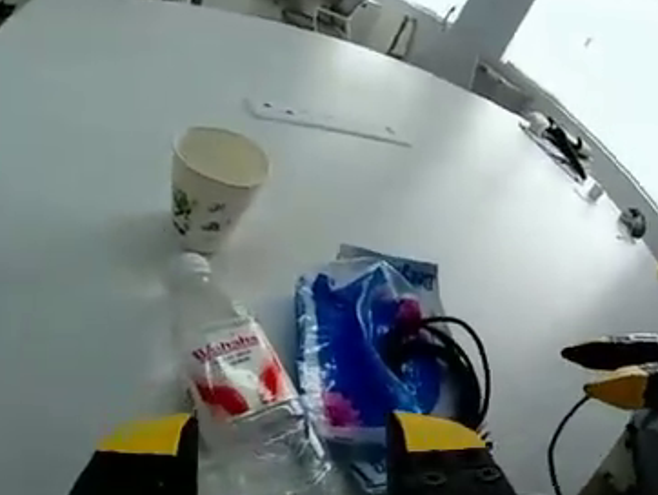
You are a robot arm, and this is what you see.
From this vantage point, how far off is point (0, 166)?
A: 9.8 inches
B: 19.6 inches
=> A
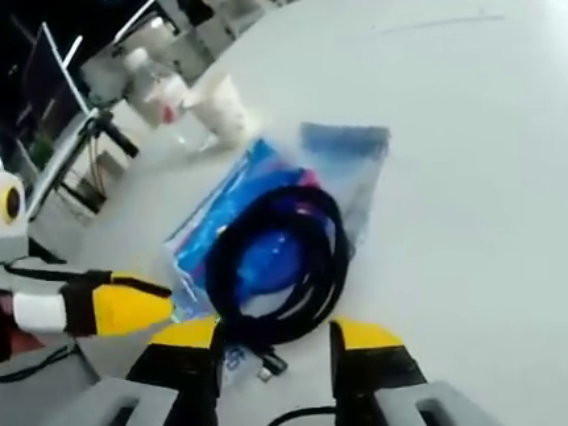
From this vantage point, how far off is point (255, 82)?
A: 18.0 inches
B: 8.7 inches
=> A
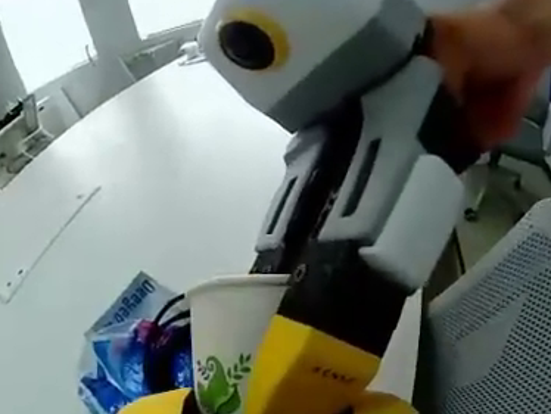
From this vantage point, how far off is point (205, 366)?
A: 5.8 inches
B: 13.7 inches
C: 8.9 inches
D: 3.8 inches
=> D
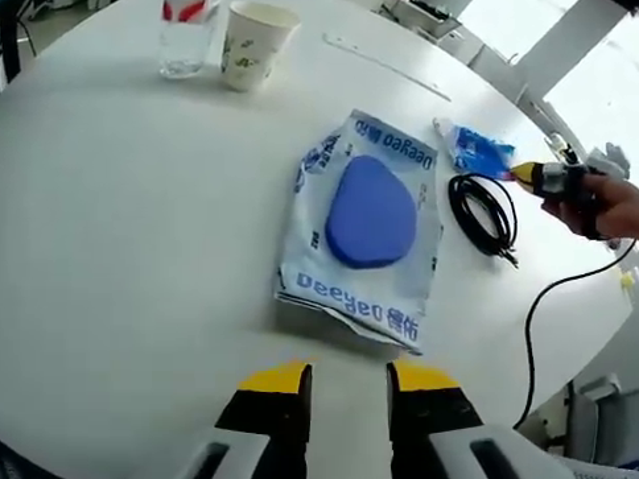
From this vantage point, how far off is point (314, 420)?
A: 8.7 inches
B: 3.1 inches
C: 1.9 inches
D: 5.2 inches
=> D
